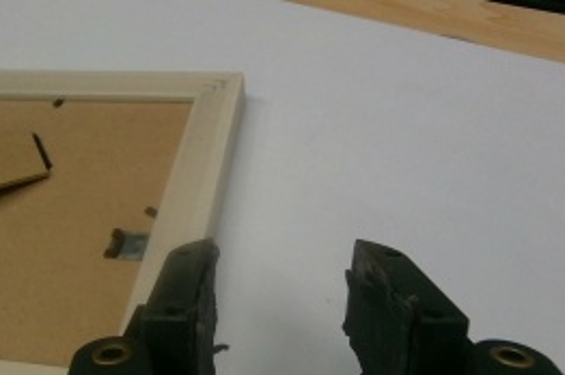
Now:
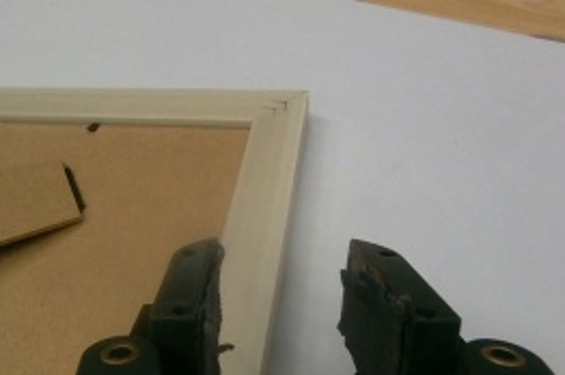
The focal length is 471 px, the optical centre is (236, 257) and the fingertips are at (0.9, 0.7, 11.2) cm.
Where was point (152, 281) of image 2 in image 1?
[108, 221]
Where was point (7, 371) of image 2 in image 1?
out of view
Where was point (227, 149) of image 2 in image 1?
[173, 119]
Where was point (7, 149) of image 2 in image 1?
out of view
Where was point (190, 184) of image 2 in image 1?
[141, 147]
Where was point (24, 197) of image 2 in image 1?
out of view
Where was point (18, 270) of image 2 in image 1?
out of view
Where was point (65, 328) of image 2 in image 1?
[34, 259]
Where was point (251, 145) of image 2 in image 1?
[193, 116]
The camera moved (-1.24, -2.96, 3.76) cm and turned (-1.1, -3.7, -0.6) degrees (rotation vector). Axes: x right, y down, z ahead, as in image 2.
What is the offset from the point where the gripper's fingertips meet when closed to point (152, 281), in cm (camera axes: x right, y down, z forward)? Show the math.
Same point in image 1: (108, 221)
Lens distortion: small
Without the rotation = (108, 221) rotated by (1.1, 3.7, 0.6) degrees = (140, 211)
Parallax in y = 211 - 281 = -70 px
Pixels from centre = 211 - 257 = -46 px
Depth = (focal length * move down - pixels from centre * move ahead) / parallax = (471 * (-2.96) - (-46) * 3.76) / (-70) = (-1394.16 - (-172.96)) / (-70) = -1221.2 / (-70) = 17.4 cm
Right of the camera = (x - centre x) * depth / focal length = (152 - 236) * 17.4 / 471 = -3.1 cm
Down from the camera = (y - centre y) * depth / focal length = (281 - 257) * 17.4 / 471 = 0.9 cm
Offset = (right, down, depth) - fingertips = (-3.1, 0.9, 17.4) - (0.9, 0.7, 11.2) = (-4.0, 0.2, 6.2) cm
Between the fingers? no
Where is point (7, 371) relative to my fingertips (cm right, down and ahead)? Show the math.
Same point in image 1: out of view, so can't triangulate
Estimated depth: about 16.0 cm
Right of the camera = (x - centre x) * depth / focal length = (7 - 236) * 16.0 / 471 = -7.8 cm
Down from the camera = (y - centre y) * depth / focal length = (371 - 257) * 16.0 / 471 = 3.9 cm
Offset = (right, down, depth) - fingertips = (-7.8, 3.9, 16.0) - (0.9, 0.7, 11.2) = (-8.7, 3.2, 4.8) cm
Between the fingers? no
